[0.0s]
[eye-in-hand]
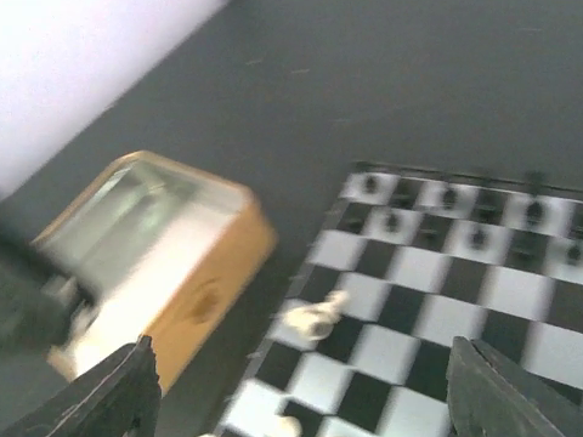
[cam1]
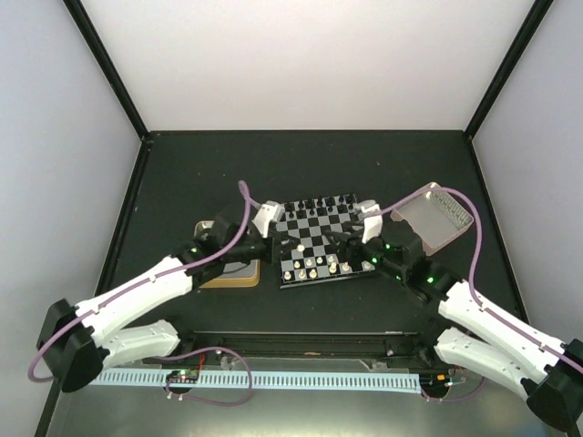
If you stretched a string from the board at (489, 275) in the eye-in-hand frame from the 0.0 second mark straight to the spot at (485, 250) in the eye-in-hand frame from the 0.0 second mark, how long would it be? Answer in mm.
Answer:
19 millimeters
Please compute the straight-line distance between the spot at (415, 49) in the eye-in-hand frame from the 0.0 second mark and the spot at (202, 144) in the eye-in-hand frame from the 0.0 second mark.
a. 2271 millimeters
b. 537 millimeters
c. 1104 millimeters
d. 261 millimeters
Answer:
d
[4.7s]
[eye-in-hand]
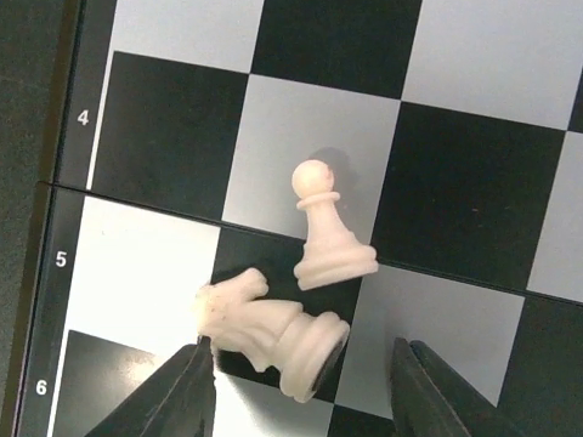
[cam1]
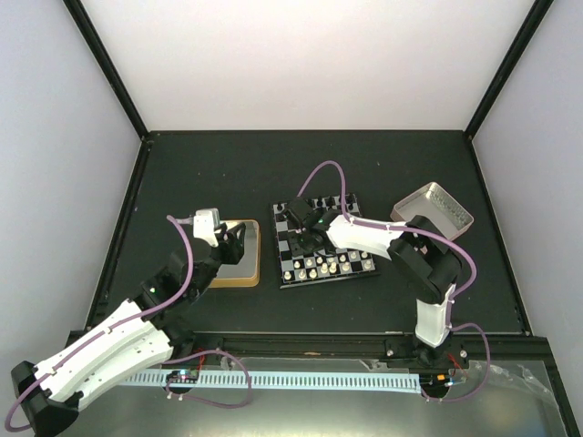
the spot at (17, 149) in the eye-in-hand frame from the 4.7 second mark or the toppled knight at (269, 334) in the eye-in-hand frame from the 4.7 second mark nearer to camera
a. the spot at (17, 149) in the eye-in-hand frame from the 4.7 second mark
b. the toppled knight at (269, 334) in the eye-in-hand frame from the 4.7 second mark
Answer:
b
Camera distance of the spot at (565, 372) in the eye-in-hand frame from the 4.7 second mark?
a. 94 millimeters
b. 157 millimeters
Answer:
a
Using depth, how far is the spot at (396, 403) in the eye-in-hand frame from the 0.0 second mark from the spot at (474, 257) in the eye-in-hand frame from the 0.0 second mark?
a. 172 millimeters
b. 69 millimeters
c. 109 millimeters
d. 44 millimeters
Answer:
c
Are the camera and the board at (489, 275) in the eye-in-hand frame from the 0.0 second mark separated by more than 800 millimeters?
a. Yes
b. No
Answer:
b
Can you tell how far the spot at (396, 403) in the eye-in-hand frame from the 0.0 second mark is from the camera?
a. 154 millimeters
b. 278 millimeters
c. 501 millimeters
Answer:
b
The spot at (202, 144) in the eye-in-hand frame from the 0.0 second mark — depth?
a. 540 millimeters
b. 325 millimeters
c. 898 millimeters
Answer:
a
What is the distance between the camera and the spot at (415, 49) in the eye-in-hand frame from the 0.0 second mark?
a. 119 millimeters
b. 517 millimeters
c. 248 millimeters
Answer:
b
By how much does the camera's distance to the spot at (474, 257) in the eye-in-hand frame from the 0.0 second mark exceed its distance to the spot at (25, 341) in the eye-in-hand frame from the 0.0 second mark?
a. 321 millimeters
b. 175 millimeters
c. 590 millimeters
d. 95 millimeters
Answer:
b
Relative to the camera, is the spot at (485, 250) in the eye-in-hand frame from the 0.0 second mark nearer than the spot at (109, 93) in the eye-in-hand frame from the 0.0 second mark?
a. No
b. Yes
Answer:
b
